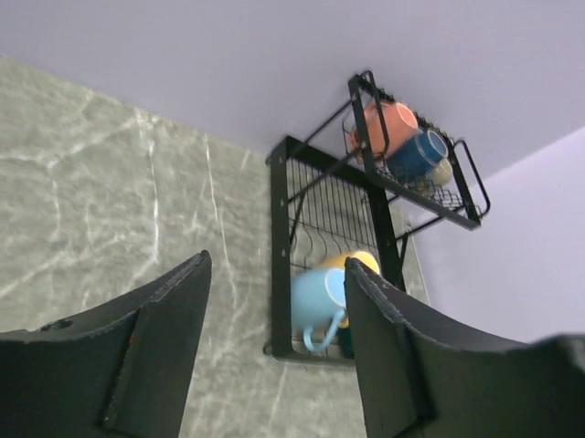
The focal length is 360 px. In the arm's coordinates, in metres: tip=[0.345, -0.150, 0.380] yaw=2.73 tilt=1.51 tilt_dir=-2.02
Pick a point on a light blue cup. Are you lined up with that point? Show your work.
Light blue cup: at (317, 291)
Going straight down, the gripper lands at: (89, 387)
Error right in the picture ≈ 0.231 m
Error up in the picture ≈ 0.137 m
Picture right, in the arm's axes = (cos(yaw), sin(yaw)) = (cos(2.73), sin(2.73)) = (-0.916, 0.400)
Picture up, in the arm's axes = (-sin(yaw), cos(yaw)) = (-0.400, -0.916)
Move = error right × picture right + error up × picture up = 0.231 × (-0.916, 0.400) + 0.137 × (-0.400, -0.916) = (-0.266, -0.033) m
Goal = tip + move = (0.345, -0.150) + (-0.266, -0.033) = (0.079, -0.183) m
Distance to move = √((-0.266)² + (-0.033)²) = 0.268 m
Lined up (within 0.02 m)? 0.268 ≥ 0.02, so no
